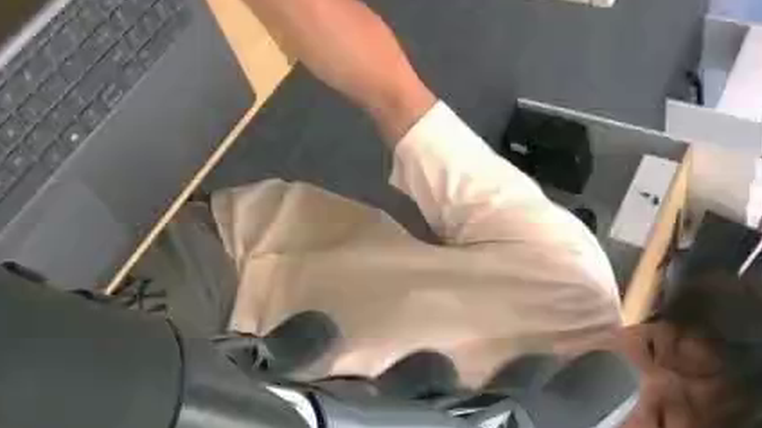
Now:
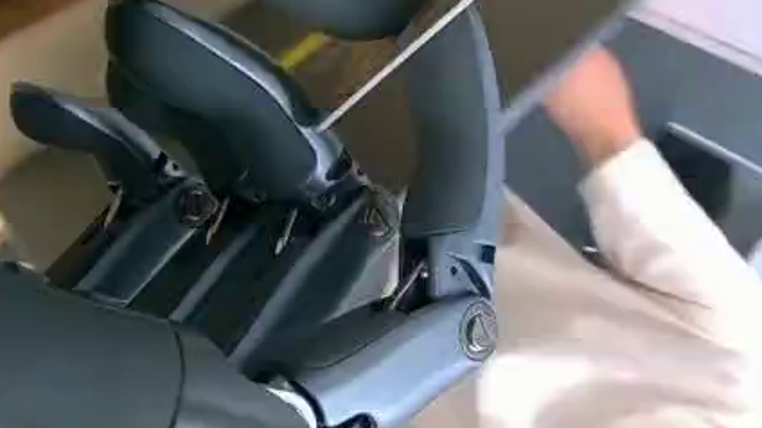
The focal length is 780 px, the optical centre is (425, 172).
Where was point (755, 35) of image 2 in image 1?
out of view
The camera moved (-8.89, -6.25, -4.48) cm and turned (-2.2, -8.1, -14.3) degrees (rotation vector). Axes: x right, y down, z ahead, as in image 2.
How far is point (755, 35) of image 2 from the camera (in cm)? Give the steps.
In image 1: out of view, so can't triangulate
Estimated depth ≈ 69.3 cm
